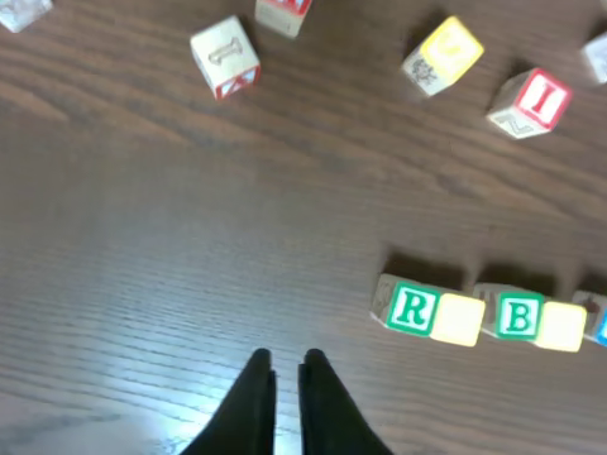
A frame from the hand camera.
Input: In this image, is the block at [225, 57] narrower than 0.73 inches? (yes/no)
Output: no
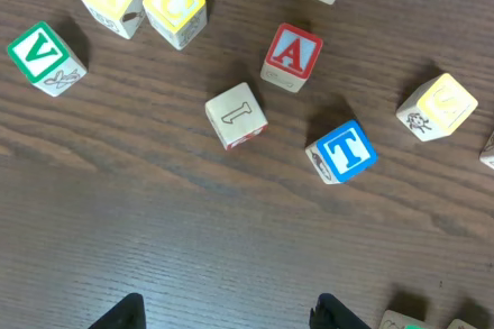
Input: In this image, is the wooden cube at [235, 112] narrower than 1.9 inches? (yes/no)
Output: yes
